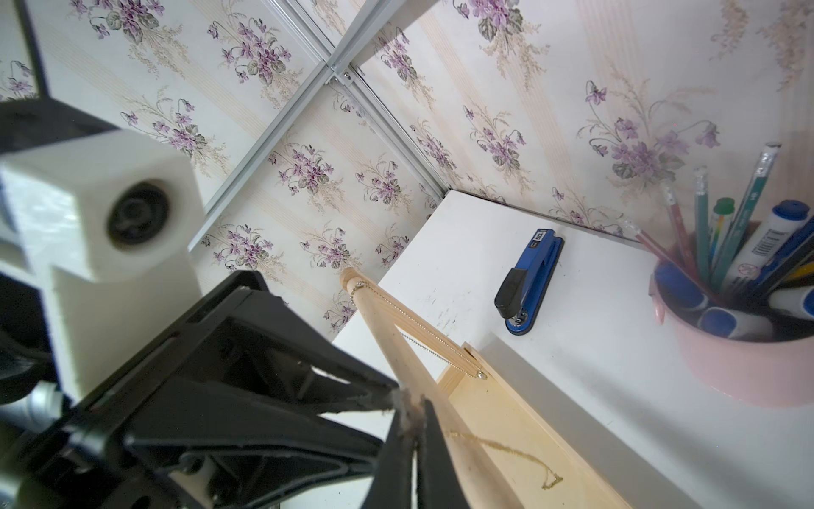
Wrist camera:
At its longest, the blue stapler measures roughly 15.0 centimeters.
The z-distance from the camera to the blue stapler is 39.1 centimeters.
